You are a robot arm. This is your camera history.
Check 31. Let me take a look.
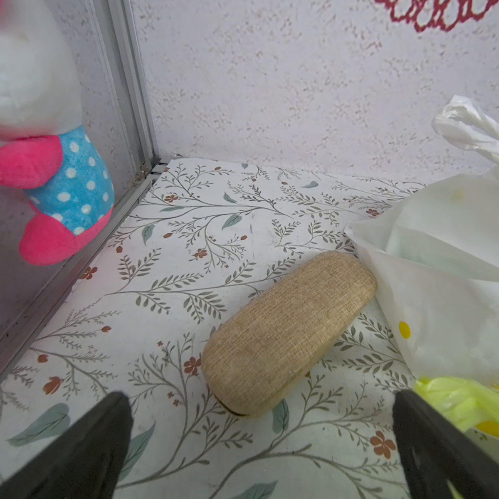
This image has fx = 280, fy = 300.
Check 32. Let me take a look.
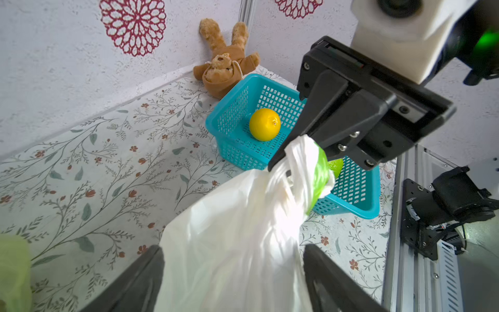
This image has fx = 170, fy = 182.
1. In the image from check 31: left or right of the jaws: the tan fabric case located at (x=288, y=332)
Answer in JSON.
{"answer": "right"}
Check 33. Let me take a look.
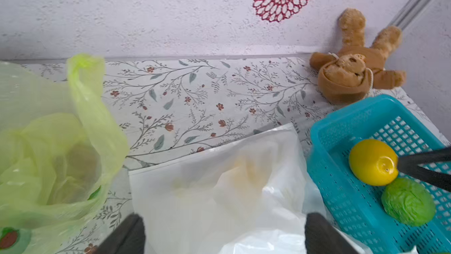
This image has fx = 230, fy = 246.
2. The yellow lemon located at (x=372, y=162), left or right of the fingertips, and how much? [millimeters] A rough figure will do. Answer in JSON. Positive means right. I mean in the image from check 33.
{"right_mm": 269}
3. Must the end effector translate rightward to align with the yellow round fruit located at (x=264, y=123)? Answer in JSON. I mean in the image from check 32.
{"answer": true}
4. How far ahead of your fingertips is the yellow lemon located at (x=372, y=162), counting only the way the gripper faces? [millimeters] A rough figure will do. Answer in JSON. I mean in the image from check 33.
{"answer_mm": 262}
